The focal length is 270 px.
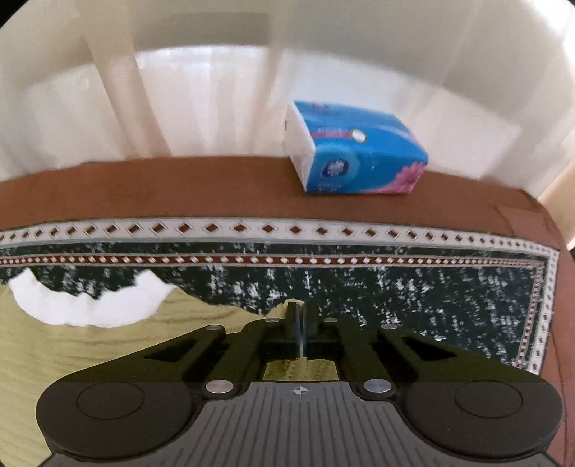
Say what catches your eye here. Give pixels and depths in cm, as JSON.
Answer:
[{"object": "white collar", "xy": [83, 306], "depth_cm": 13.2}]

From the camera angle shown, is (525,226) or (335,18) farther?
(525,226)

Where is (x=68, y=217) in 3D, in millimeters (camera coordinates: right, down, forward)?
(-204, -26, 171)

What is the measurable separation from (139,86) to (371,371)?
28.3 centimetres

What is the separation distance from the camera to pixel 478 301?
21.0 cm

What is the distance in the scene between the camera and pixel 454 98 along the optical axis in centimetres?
27.3

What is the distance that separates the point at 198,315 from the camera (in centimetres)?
15.2

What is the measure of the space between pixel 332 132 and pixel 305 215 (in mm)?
75

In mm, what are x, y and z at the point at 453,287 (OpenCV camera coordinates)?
(139, 37, 212)

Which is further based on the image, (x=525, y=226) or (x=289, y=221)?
(x=525, y=226)

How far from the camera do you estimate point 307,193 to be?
0.774 feet

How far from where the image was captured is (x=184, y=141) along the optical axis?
0.259 meters

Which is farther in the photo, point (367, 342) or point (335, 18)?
point (335, 18)

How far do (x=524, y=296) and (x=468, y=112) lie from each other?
0.849ft

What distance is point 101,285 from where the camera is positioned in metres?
0.149

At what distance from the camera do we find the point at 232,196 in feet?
0.718

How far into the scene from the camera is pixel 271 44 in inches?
7.75

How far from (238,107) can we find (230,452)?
0.282 metres
